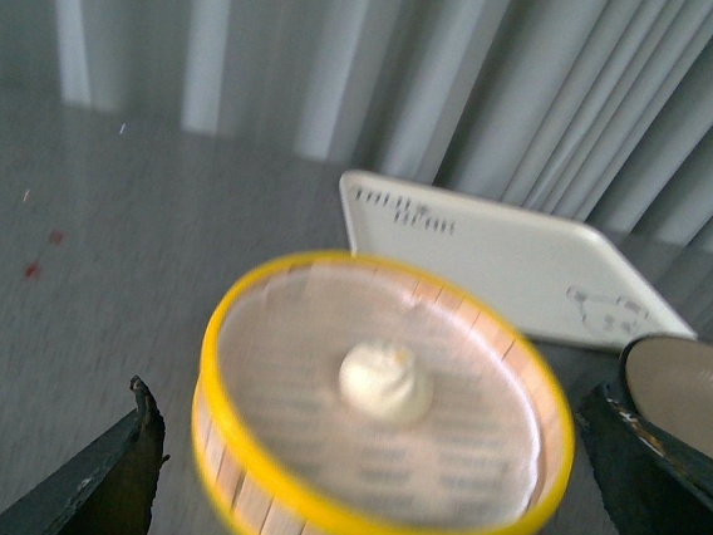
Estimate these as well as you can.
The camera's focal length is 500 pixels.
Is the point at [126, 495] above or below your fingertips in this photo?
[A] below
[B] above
A
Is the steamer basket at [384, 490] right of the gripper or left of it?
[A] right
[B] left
A
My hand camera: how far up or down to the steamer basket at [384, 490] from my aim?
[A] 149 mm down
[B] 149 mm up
A
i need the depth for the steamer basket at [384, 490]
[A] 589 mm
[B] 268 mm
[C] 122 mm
B
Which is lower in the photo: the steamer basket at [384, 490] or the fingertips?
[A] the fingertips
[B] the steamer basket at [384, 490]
B
